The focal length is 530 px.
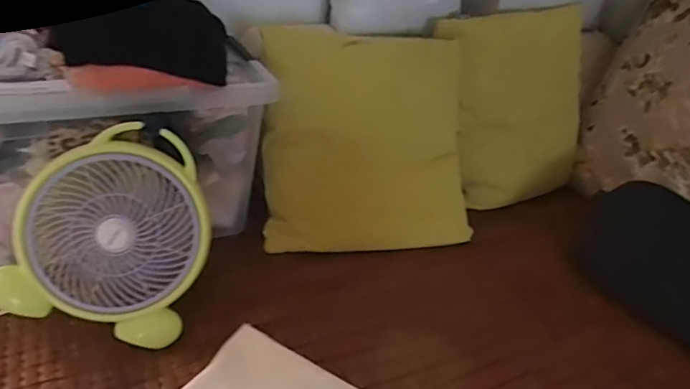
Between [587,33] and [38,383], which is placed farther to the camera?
[587,33]

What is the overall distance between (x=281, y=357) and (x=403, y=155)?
1.633ft

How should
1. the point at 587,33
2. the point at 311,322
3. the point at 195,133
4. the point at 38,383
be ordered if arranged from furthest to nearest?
the point at 587,33 → the point at 311,322 → the point at 195,133 → the point at 38,383

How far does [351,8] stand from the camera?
104.1 cm

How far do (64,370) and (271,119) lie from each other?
0.500 meters

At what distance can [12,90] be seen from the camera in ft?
2.054

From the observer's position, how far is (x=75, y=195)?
607 millimetres

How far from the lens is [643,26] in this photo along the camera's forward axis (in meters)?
1.155

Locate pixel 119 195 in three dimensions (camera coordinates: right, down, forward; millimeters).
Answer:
(-264, 1, 620)

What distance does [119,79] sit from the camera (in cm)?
66.1

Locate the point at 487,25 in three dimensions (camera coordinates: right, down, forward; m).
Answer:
(0.275, -0.326, 1.024)

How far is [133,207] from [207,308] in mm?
160

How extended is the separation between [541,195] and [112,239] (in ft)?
3.134

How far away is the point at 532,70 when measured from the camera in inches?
43.28

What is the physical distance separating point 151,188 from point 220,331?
0.666ft

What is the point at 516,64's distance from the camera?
3.524ft

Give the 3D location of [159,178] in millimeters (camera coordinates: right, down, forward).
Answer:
(-221, -19, 634)

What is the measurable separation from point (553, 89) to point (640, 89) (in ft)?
0.588

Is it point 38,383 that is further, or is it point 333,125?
point 333,125

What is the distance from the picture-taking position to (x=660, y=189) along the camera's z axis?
1085 millimetres

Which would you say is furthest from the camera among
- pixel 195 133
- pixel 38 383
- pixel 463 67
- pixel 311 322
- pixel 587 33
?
pixel 587 33

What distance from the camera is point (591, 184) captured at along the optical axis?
1195 mm

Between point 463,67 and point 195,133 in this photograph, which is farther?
point 463,67
